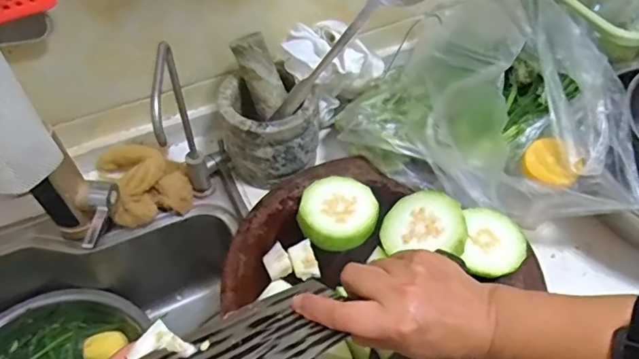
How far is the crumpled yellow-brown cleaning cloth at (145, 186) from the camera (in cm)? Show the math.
Endpoints: (122, 145), (148, 224)
True size ~ 12.1 cm
Size in pixels = sqrt((148 - 122)**2 + (224 - 145)**2) = 83 px
Focal length ~ 510 px
Depth = focal length * true size / size in pixels = 510 * 12.1 / 83 = 74.3 cm
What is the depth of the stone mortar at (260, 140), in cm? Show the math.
Endpoints: (238, 72), (238, 177)
True size ~ 15.0 cm
Size in pixels = 177 - 72 = 105 px
Depth = focal length * true size / size in pixels = 510 * 15.0 / 105 = 72.9 cm
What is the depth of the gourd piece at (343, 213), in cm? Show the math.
Endpoints: (297, 214), (379, 214)
True size ~ 10.6 cm
Size in pixels = 379 - 297 = 82 px
Depth = focal length * true size / size in pixels = 510 * 10.6 / 82 = 65.9 cm
